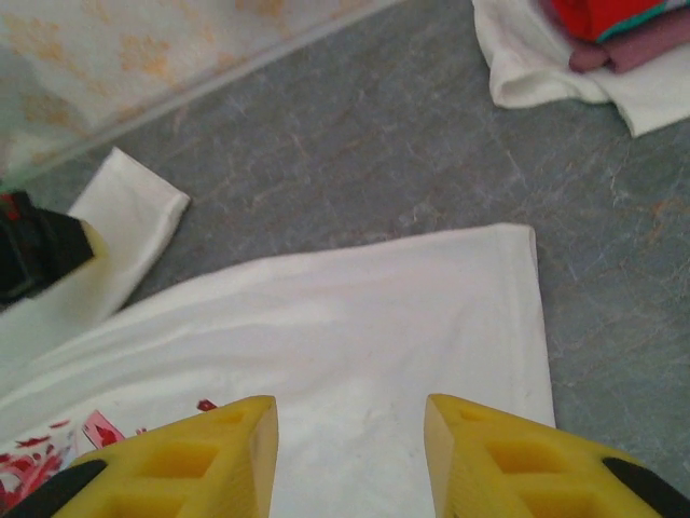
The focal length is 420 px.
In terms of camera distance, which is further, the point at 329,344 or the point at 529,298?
the point at 329,344

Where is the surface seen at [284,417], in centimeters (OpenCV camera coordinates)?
(-4.3, 10.7, 27.9)

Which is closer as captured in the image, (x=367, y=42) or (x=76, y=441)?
(x=76, y=441)

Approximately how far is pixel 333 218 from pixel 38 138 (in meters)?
0.43

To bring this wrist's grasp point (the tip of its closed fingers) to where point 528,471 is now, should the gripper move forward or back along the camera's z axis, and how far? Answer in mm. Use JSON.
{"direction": "back", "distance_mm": 21}

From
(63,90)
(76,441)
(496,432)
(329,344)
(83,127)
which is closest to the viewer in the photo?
(496,432)

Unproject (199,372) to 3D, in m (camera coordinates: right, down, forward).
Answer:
(-0.111, 0.087, 0.311)

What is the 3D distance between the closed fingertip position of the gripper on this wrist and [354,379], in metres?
0.18

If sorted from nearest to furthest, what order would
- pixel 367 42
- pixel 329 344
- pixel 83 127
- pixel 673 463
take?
1. pixel 673 463
2. pixel 329 344
3. pixel 367 42
4. pixel 83 127

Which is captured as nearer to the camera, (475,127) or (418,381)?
(418,381)

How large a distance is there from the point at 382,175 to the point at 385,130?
4.1cm

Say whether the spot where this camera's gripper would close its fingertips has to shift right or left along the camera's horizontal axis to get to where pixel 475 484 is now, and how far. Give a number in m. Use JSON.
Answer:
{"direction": "right", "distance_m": 0.018}

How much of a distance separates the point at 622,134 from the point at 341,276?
0.20m

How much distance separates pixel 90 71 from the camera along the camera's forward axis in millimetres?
440

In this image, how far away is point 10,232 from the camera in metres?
0.28

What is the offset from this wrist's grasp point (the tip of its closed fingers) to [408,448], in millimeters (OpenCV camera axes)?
(34, 78, 153)

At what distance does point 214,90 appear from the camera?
432mm

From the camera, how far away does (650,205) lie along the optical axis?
24.5 centimetres

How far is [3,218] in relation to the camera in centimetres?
27.8

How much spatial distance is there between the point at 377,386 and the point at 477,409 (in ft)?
0.63

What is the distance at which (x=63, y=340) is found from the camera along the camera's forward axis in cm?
38.0

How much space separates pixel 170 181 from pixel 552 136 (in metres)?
0.33

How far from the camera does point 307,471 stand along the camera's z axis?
262 mm

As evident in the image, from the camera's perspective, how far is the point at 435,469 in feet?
0.28

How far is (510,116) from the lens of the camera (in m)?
0.30

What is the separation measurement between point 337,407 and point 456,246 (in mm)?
130

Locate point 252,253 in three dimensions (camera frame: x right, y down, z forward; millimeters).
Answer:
(-78, -2, 339)
